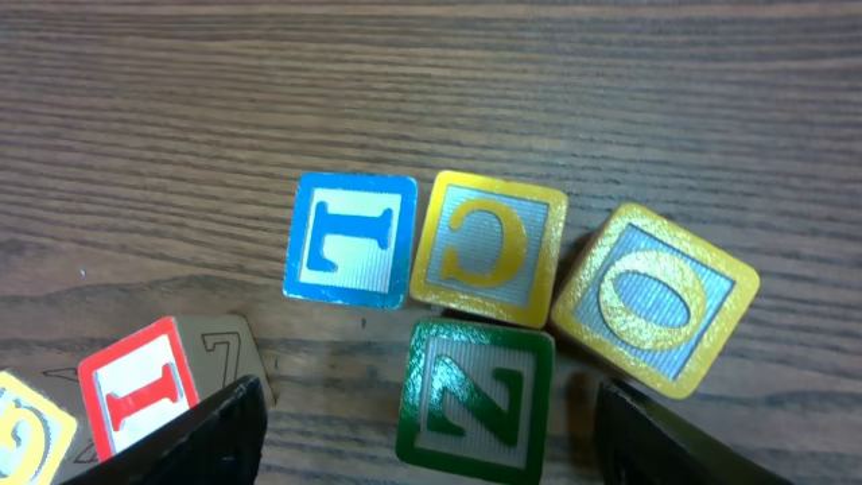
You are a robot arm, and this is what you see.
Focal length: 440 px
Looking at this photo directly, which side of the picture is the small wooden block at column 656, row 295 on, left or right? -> right
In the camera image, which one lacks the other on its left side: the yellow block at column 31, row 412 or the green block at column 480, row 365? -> the yellow block
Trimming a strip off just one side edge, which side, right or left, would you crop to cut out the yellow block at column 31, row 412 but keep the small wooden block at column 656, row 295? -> left
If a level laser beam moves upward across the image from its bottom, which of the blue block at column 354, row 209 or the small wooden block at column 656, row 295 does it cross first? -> the small wooden block
